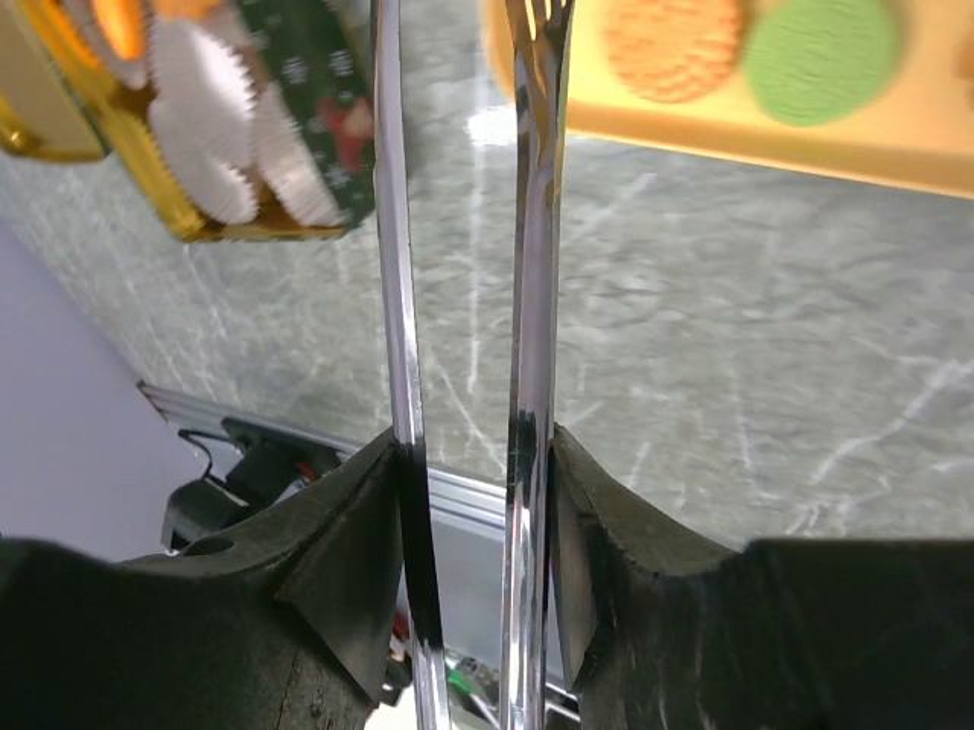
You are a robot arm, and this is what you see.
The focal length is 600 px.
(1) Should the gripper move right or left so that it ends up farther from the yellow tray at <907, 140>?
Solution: left
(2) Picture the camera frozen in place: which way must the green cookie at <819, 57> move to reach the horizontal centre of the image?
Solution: left
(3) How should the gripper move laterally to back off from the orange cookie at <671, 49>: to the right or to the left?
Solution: left
